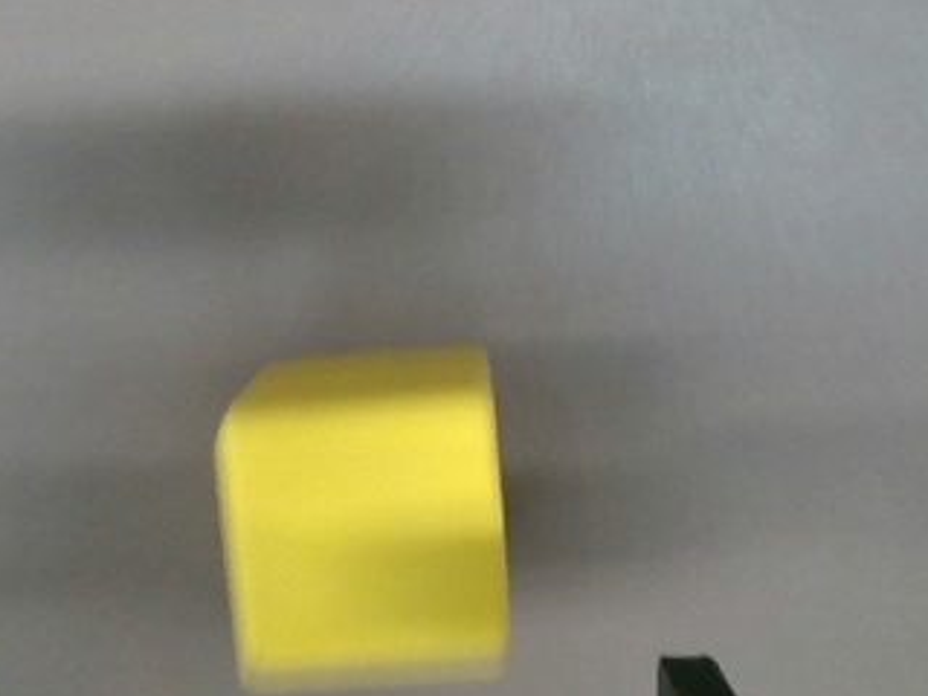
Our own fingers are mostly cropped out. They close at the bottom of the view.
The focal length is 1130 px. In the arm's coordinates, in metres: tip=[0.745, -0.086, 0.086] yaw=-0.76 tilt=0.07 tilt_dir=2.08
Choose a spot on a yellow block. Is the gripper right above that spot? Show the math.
Yellow block: at (358, 456)
Spot straight below the gripper: (355, 578)
Gap right in the picture ≈ 0.001 m
Gap up in the picture ≈ 0.023 m
Picture right, in the arm's axes = (cos(yaw), sin(yaw)) = (cos(-0.76), sin(-0.76)) = (0.725, -0.689)
Picture up, in the arm's axes = (-sin(yaw), cos(yaw)) = (0.689, 0.725)
Move = gap right × picture right + gap up × picture up = 0.001 × (0.725, -0.689) + 0.023 × (0.689, 0.725) = (0.017, 0.016) m
Goal = tip + move = (0.745, -0.086) + (0.017, 0.016) = (0.762, -0.070) m
Distance to move = √(0.017² + 0.016²) = 0.023 m
Lined up (within 0.02 m)? 0.023 ≥ 0.02, so no
